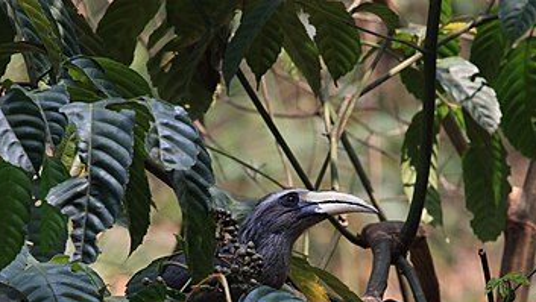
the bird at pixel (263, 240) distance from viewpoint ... 2.59m
